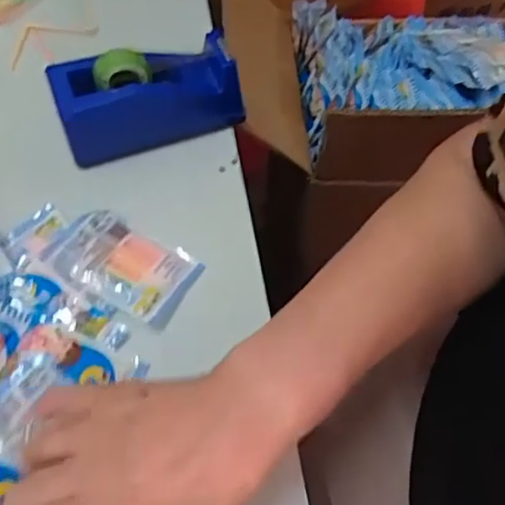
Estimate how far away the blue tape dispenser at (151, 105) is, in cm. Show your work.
Endpoints: (60, 119), (237, 69)
Physical size ≈ 15.2 cm
Size in the image = √((237 − 60)² + (119 − 69)²) = 184 px
Focal length ≈ 620 px
Distance from the camera = focal length × physical size ÷ size in the image = 620 × 15.2 ÷ 184 = 51.2 cm
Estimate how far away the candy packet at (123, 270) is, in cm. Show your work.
Endpoints: (58, 233), (183, 299)
Physical size ≈ 10.5 cm
Size in the image = √((183 − 58)² + (299 − 233)²) = 141 px
Distance from the camera = focal length × physical size ÷ size in the image = 620 × 10.5 ÷ 141 = 46.2 cm
